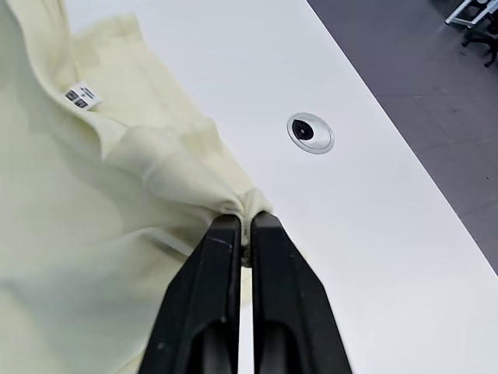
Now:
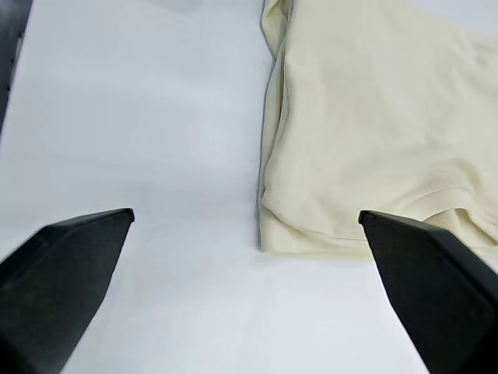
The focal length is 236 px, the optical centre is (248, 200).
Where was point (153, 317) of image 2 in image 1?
out of view
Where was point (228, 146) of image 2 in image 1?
out of view
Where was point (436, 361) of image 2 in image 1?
on the gripper
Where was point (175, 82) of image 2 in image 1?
out of view
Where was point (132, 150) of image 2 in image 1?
out of view
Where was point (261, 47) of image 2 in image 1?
out of view
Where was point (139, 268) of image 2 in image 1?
out of view
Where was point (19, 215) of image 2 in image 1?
out of view
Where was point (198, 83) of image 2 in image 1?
out of view
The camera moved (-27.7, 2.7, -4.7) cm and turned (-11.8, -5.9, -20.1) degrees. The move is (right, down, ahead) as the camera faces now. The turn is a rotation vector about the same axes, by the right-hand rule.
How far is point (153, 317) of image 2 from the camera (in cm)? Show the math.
Same point in image 1: out of view, so can't triangulate
Depth ≈ 14.7 cm
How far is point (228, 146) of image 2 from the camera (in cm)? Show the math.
Same point in image 1: out of view, so can't triangulate
Depth ≈ 17.6 cm
